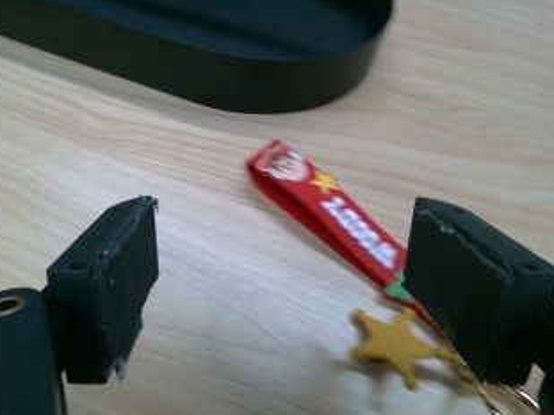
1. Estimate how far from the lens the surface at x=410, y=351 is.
~4.7 inches
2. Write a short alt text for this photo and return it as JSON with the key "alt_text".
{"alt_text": "A red strap keychain with a gold star charm lying on a wooden surface between two black gripper fingers, near a dark tray"}
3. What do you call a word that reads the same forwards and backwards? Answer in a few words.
A palindrome.
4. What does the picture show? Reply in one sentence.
A robot gripper's two black fingers are over a light wooden surface where a red strap keychain with a gold star lies near a dark, round-cornered tray.
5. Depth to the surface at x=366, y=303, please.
~5.4 inches
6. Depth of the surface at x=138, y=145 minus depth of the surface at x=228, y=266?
~1.0 inches
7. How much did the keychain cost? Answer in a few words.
Can't tell from the photo.
